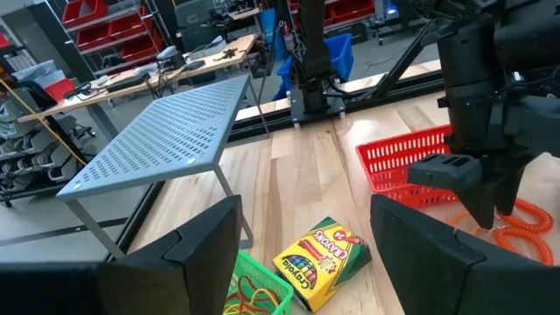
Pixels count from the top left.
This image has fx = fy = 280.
Find which of the spot at pixel [366, 184] and the spot at pixel [421, 258] lies farther from the camera.
Answer:
spot at pixel [366, 184]
Tell me the depth offset from the spot at pixel [451, 268] to the spot at pixel [115, 255]. (Unit: cm) No need to be exact. Leave out the unit.
Answer:
38
Guess how far the spot at pixel [454, 97] is from the lens. (Unit: cm) No need to be exact. Leave out the unit.
Answer:
27
Depth reading at the spot at pixel [89, 23] (cm)? No need to be exact. Leave out the unit.
Answer:
393
In this photo, does the spot at pixel [81, 51] lie less than 200 cm from the point the shot was taken from?
Answer:
No
What is the distance between the spot at pixel [89, 23] and the spot at pixel [454, 97], measured point to point (cm)? No need to be exact. Leave out the unit.
Answer:
501
